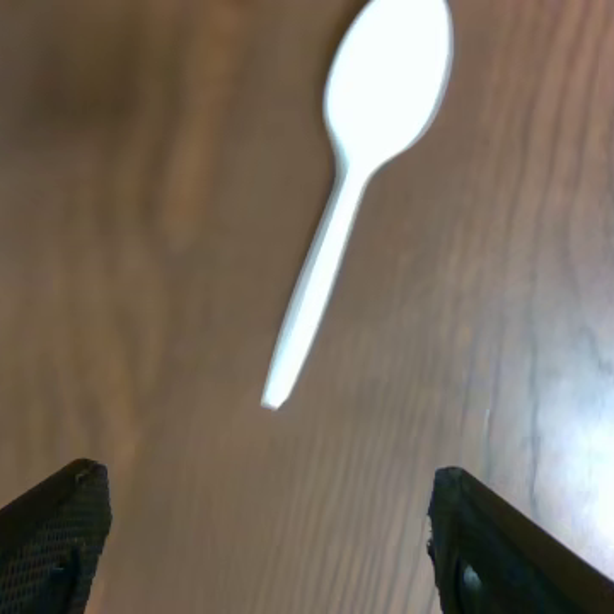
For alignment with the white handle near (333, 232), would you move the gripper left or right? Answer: Right.
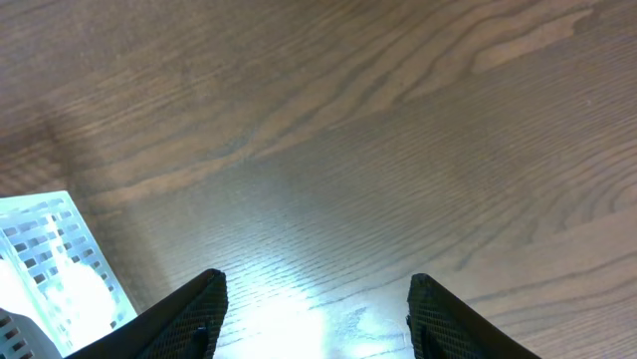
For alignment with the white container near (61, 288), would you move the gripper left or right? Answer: Left.
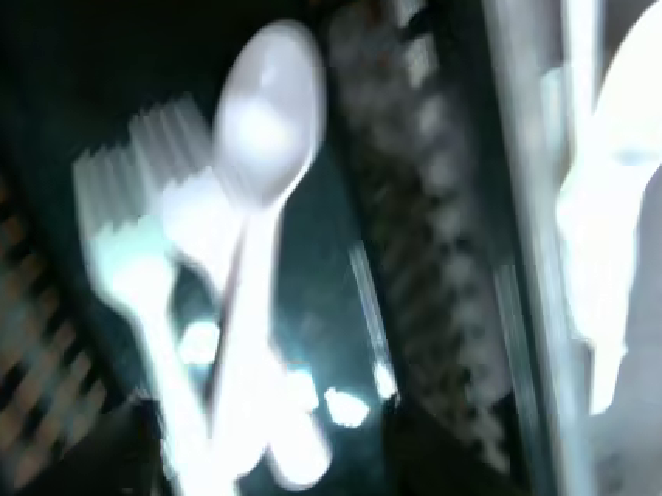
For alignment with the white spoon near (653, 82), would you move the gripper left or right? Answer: Right.
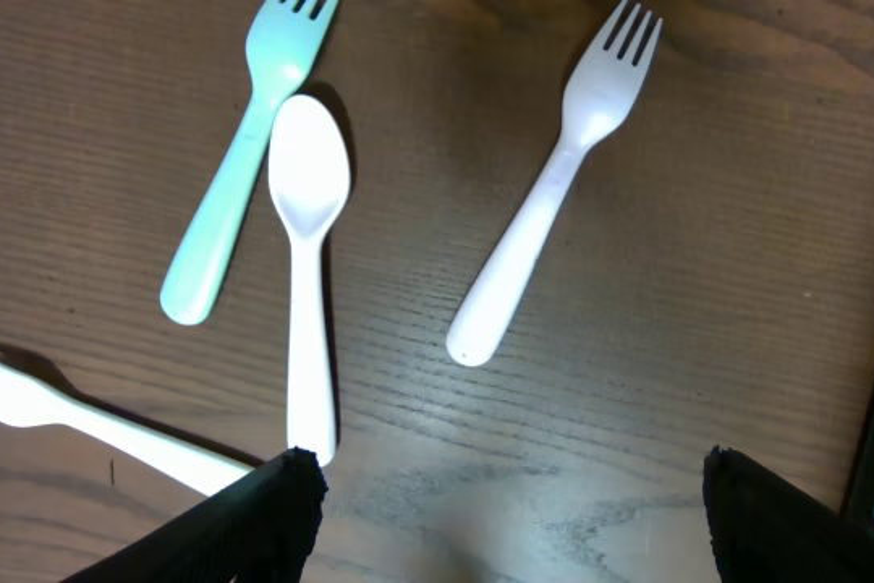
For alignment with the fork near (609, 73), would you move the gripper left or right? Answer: Right.
